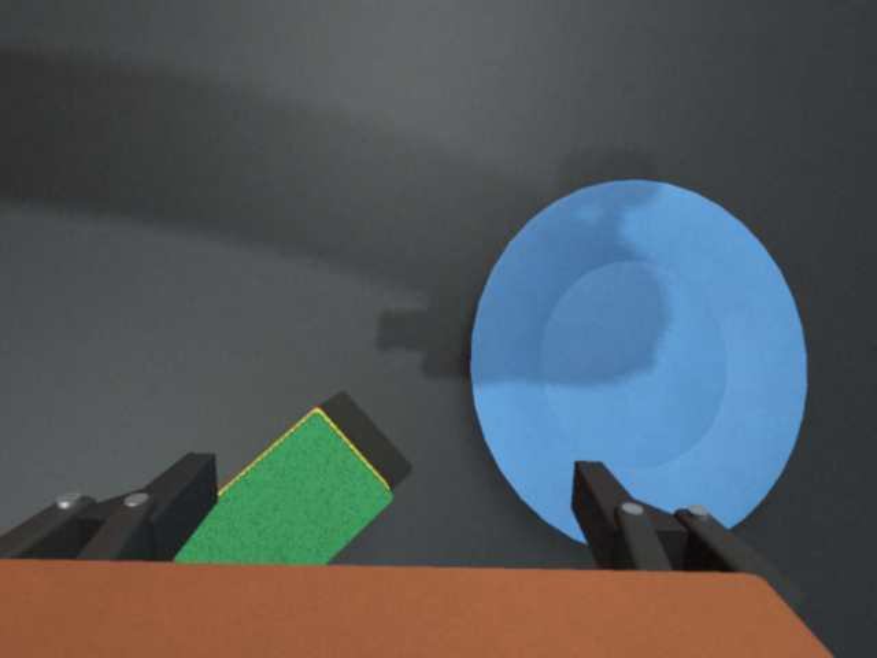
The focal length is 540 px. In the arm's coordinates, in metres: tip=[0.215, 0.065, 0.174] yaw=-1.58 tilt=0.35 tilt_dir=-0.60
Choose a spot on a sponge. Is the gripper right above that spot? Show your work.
Sponge: at (292, 502)
Spot straight below the gripper: (356, 419)
Gap right in the image ≈ -0.035 m
Gap up in the image ≈ -0.041 m
Image right, in the arm's axes = (cos(yaw), sin(yaw)) = (cos(-1.58), sin(-1.58)) = (-0.009, -1.000)
Image up, in the arm's axes = (-sin(yaw), cos(yaw)) = (1.000, -0.009)
Move = gap right × image right + gap up × image up = -0.035 × (-0.009, -1.000) + (-0.041) × (1.000, -0.009) = (-0.041, 0.035) m
New position = tip + move = (0.215, 0.065) + (-0.041, 0.035) = (0.174, 0.100) m
Distance to move = √((-0.041)² + 0.035²) = 0.054 m
Lined up (within 0.02 m)? 0.054 ≥ 0.02, so no
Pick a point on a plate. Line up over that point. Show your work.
Plate: at (639, 354)
Spot straight below the gripper: (356, 419)
Gap right in the image ≈ 0.198 m
Gap up in the image ≈ 0.046 m
Image right, in the arm's axes = (cos(yaw), sin(yaw)) = (cos(-1.58), sin(-1.58)) = (-0.009, -1.000)
Image up, in the arm's axes = (-sin(yaw), cos(yaw)) = (1.000, -0.009)
Move = gap right × image right + gap up × image up = 0.198 × (-0.009, -1.000) + 0.046 × (1.000, -0.009) = (0.044, -0.198) m
New position = tip + move = (0.215, 0.065) + (0.044, -0.198) = (0.259, -0.133) m
Distance to move = √(0.044² + (-0.198)²) = 0.203 m
Lined up already (within 0.02 m)? 0.203 ≥ 0.02, so no
